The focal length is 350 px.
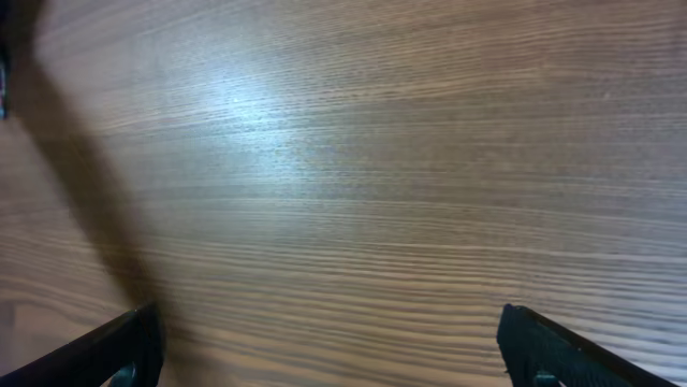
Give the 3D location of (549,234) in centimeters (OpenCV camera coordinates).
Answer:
(15.1, 3.1, 25.0)

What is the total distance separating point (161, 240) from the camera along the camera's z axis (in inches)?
15.41

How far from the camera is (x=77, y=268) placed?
1.482 feet

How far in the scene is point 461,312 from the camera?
0.911ft

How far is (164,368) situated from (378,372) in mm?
265

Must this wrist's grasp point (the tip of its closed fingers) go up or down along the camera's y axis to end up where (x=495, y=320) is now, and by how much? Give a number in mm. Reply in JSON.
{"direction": "down", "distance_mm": 65}

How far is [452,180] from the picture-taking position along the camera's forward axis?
27.2cm

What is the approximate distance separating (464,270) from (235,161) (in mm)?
233

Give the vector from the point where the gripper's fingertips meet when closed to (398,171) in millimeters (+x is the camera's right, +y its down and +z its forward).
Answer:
(48, -52, 192)

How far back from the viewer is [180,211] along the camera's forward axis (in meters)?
0.378

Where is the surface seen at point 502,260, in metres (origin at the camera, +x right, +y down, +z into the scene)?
(0.124, 0.052, 0.263)

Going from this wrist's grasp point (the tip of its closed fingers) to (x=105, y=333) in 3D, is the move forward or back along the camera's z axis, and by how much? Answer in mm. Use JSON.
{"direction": "back", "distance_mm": 23}

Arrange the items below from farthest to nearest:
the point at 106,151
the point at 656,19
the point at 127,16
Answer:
the point at 106,151, the point at 127,16, the point at 656,19

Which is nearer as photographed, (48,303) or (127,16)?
(127,16)

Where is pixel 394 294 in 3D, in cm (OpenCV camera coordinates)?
(4.6, 8.6, 29.7)

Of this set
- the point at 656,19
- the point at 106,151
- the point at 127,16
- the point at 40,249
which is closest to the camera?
the point at 656,19

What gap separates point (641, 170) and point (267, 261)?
0.304m

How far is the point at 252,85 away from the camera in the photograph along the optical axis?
1.086ft

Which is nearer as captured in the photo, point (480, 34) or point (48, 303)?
point (480, 34)

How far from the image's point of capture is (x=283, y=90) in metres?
0.320

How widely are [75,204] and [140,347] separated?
46.5cm

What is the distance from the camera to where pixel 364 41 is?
0.289 metres

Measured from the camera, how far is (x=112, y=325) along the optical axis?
7.5 cm

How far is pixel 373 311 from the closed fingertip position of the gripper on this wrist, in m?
0.223

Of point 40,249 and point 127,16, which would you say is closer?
point 127,16

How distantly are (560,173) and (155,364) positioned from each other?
0.263 metres

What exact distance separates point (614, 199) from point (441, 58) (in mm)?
157
